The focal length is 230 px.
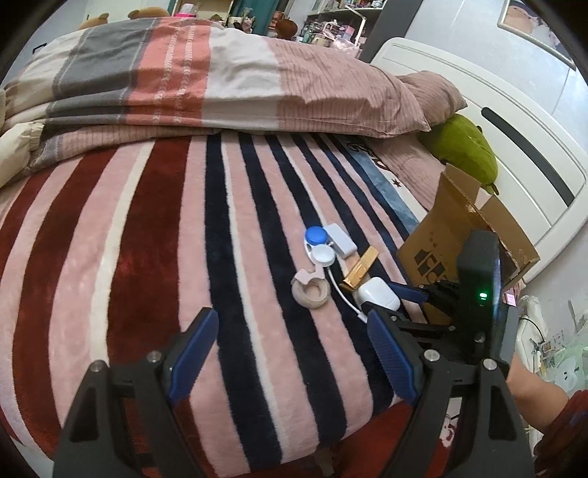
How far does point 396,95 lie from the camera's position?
1.550 ft

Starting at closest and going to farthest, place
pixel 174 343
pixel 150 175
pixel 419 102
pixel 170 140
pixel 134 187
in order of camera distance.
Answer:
pixel 174 343 < pixel 134 187 < pixel 150 175 < pixel 170 140 < pixel 419 102

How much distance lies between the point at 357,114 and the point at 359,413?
0.60 metres

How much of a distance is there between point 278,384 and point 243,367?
3.6 cm

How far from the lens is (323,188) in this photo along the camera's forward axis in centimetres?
40.6

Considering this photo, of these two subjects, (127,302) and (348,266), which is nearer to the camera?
(127,302)

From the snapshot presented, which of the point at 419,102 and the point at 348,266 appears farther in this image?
the point at 419,102

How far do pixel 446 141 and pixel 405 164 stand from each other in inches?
9.74

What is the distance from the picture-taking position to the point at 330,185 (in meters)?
0.42

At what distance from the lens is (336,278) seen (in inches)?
11.08

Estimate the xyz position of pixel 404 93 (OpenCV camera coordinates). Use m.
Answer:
(0.311, -0.436, 0.462)

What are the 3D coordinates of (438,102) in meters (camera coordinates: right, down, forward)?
(0.457, -0.459, 0.481)

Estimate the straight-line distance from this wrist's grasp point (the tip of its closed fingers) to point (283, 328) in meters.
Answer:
0.10

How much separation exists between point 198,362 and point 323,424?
0.513 feet

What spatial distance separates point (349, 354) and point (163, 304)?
195 mm

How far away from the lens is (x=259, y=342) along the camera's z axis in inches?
7.76

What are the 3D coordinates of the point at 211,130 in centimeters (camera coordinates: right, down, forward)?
(-17.2, -25.1, 40.8)

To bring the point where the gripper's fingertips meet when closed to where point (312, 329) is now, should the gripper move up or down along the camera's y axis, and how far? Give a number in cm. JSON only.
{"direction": "down", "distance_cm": 4.9}

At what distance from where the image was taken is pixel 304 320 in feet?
0.75

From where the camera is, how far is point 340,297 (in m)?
0.26

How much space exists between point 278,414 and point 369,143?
71.6 centimetres

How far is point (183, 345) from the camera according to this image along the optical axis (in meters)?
0.08

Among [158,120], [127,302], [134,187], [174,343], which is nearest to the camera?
[174,343]

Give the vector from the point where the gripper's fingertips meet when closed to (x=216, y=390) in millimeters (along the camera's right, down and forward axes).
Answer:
(-64, 84, 24)

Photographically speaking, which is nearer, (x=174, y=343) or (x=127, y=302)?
(x=174, y=343)

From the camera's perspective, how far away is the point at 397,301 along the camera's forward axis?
0.830 ft

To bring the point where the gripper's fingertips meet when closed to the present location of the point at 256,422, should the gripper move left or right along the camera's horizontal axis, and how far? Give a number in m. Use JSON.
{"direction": "left", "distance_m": 0.030}
